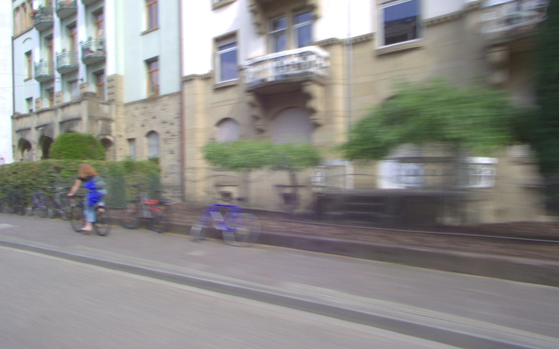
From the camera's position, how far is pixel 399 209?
833cm

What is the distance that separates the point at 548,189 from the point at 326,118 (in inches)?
308

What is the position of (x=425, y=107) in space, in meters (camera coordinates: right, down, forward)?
(2.58, -1.15, 6.24)

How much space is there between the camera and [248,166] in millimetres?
8552

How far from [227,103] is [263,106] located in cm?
240

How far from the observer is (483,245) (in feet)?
17.8

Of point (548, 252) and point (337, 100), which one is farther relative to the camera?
point (337, 100)

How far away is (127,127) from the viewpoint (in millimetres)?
19231

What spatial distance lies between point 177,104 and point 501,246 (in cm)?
1493

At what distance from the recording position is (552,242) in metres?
5.44

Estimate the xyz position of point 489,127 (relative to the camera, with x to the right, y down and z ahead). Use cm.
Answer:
(330, -71, 559)

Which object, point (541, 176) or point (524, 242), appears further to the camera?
point (524, 242)

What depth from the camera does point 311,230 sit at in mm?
7020

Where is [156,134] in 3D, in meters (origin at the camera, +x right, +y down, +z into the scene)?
(-6.50, -2.05, 18.10)

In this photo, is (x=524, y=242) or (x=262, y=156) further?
(x=262, y=156)

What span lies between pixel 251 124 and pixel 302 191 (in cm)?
350

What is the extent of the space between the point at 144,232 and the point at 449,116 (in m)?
7.00

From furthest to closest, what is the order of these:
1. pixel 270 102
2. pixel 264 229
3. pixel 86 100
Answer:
pixel 86 100 → pixel 270 102 → pixel 264 229

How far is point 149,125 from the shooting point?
18099 millimetres

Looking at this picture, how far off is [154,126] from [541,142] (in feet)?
54.3

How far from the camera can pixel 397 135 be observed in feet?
19.8

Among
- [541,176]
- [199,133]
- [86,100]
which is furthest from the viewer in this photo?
[86,100]

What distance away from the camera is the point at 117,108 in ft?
62.0
